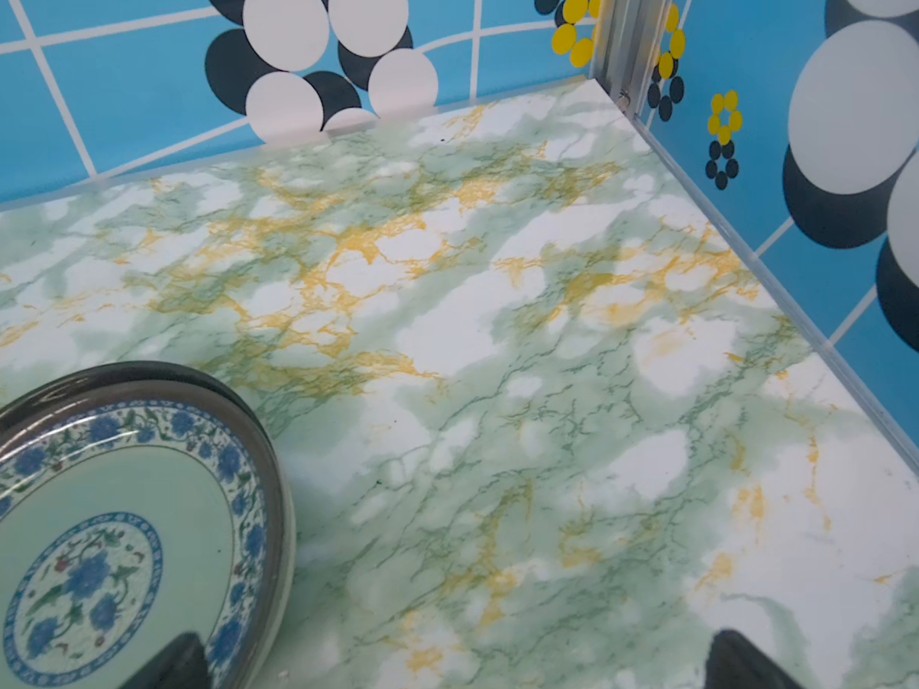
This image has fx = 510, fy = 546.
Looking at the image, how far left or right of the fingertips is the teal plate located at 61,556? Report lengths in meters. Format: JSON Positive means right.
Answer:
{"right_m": -0.145}
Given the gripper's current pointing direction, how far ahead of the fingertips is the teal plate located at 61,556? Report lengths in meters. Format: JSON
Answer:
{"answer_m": 0.080}
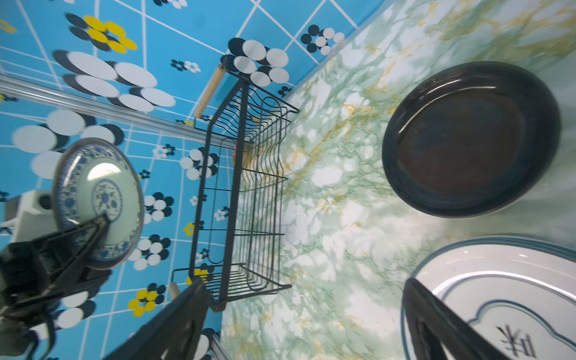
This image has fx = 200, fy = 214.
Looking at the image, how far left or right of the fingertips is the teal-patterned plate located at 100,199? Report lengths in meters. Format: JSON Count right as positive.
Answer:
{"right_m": -0.267}
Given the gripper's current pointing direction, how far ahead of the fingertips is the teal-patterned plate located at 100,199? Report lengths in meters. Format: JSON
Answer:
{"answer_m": 0.164}
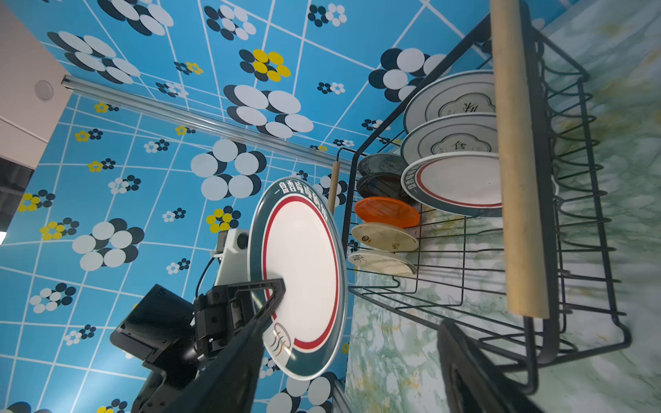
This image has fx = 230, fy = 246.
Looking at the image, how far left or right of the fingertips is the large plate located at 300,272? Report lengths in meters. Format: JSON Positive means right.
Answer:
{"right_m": -0.049}
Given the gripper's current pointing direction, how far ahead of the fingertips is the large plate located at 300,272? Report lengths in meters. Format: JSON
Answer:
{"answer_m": 0.128}
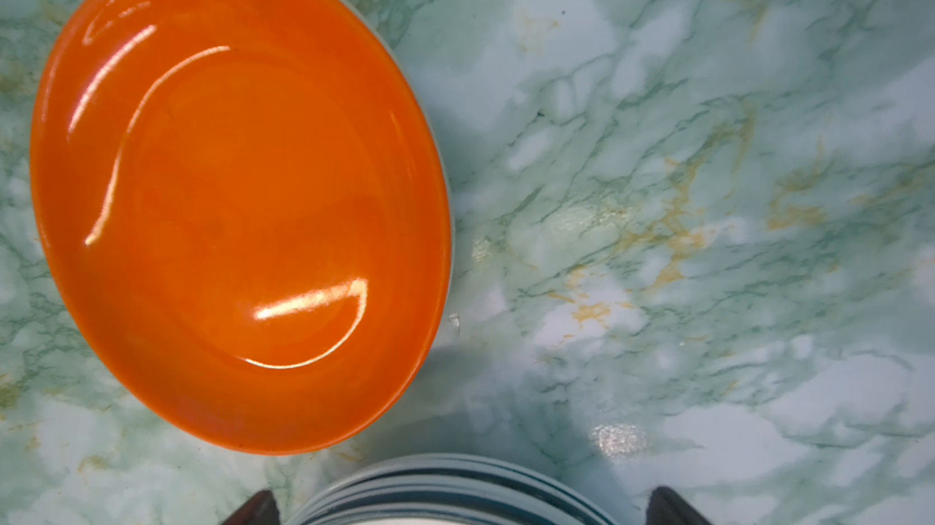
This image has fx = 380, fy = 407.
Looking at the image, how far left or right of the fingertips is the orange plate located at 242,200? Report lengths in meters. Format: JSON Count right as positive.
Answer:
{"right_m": -0.080}
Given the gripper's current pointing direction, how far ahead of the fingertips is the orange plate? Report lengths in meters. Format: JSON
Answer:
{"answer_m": 0.079}
